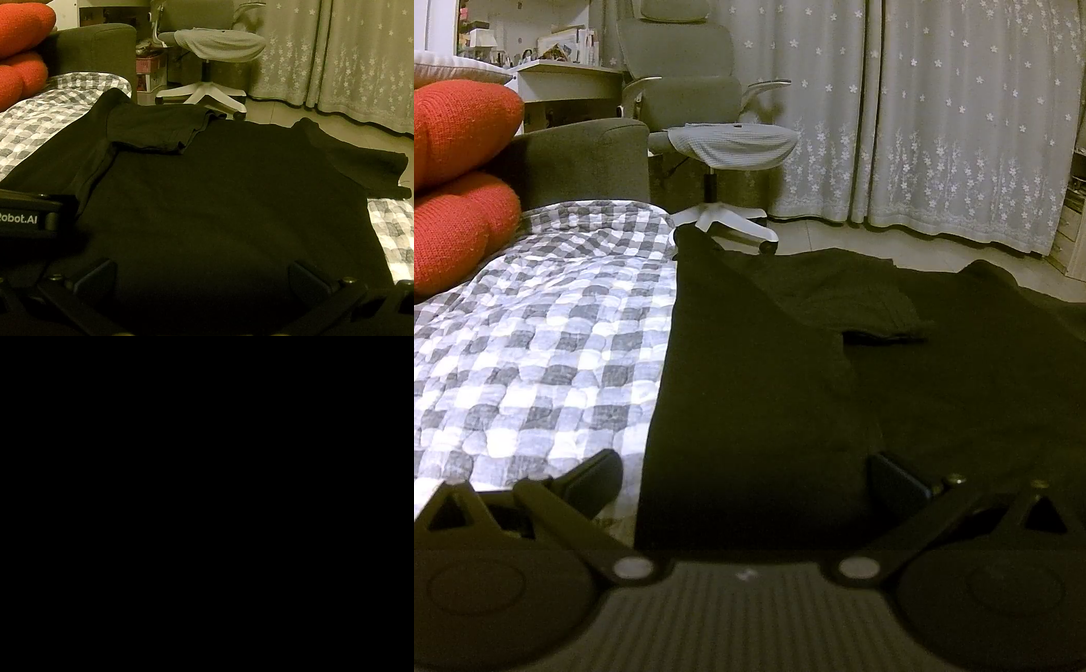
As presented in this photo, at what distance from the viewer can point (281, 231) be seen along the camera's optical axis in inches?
6.53

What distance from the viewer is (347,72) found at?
4.860ft

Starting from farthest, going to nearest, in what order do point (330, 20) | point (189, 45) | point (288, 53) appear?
point (288, 53), point (330, 20), point (189, 45)

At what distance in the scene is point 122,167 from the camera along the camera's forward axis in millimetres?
227

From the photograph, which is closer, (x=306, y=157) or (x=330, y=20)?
(x=306, y=157)

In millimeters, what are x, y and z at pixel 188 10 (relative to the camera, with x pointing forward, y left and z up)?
(1352, 104, 904)

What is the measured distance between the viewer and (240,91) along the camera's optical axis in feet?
5.50

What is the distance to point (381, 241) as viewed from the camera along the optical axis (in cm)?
16.6

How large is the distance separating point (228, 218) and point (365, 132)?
168.3cm

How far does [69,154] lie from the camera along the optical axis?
241mm

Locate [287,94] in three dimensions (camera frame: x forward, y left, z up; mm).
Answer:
(1704, -537, 500)

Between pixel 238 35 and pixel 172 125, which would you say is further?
pixel 238 35

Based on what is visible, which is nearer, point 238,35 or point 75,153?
point 75,153

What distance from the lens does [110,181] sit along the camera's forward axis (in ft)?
0.69

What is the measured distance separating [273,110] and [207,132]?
1444 mm

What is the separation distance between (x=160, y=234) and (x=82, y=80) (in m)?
0.55

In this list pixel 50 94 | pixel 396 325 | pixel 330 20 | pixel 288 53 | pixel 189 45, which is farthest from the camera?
pixel 288 53

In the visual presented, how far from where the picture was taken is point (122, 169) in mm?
225

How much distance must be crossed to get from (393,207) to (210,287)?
0.18 metres

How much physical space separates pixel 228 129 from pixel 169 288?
213 mm

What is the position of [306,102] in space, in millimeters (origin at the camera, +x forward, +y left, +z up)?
(1760, -685, 470)

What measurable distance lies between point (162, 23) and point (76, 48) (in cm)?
96.4

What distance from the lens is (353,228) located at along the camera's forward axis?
0.548ft
